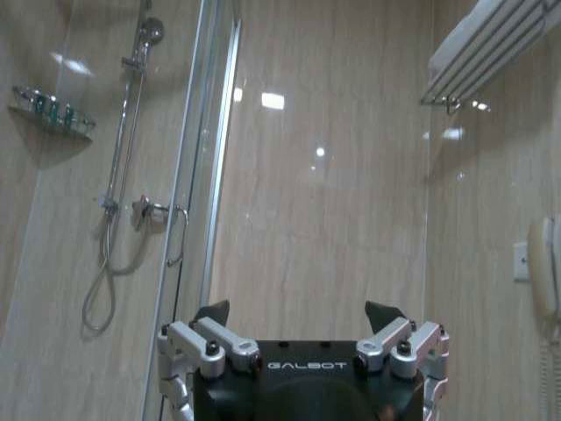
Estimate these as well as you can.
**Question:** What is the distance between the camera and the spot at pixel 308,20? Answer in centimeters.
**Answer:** 159.7 cm

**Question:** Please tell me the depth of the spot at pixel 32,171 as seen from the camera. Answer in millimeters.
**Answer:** 1333 mm

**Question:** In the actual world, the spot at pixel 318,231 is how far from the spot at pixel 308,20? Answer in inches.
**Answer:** 35.0 in

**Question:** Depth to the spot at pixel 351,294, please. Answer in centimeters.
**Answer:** 143.3 cm

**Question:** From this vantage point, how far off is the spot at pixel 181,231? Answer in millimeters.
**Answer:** 1010 mm

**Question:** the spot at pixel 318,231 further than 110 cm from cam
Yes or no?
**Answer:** yes

